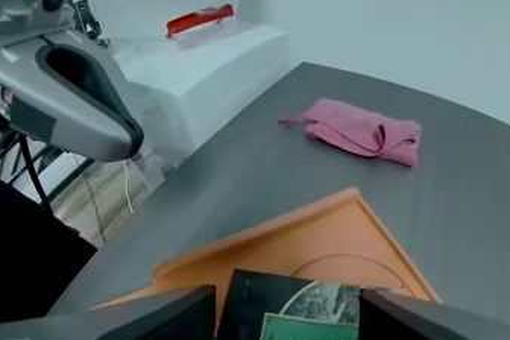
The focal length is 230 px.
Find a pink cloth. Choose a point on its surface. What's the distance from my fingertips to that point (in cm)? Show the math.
Where the fingertips would meet: at (275, 288), depth ≈ 10.7 cm
Pink cloth: at (362, 132), depth ≈ 27.8 cm
Forward = object depth - fingertip depth = 27.8 - 10.7 = 17.1 cm
Right of the fingertips ≈ 9.8 cm
Down from the fingertips ≈ -11.2 cm
Total distance = √(forward² + right² + down²) = √(17.1² + 9.8² + (-11.2)²) = 22.7 cm
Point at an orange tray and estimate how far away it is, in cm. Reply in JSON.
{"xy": [345, 246], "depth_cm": 12.6}
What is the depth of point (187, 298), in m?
0.076
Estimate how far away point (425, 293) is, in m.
0.105
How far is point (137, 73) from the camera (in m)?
0.262
